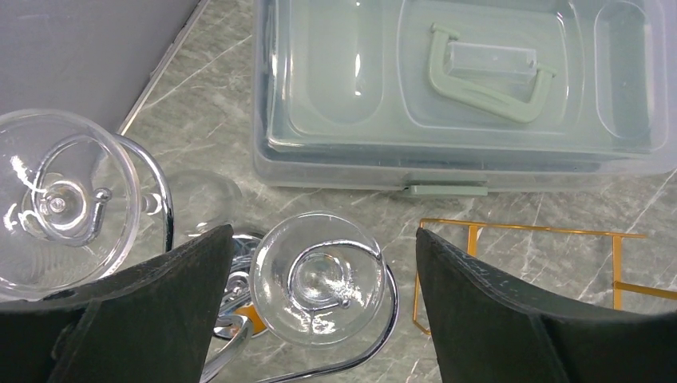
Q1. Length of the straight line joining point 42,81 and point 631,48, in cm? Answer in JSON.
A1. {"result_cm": 56.2}

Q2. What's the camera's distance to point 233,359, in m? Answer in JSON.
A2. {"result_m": 0.450}

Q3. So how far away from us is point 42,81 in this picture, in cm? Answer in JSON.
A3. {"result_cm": 32.7}

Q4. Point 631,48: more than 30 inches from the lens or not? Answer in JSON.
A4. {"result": false}

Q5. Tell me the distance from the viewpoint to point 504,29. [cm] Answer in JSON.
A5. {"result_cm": 30.2}

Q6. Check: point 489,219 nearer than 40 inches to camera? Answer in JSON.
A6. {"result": true}

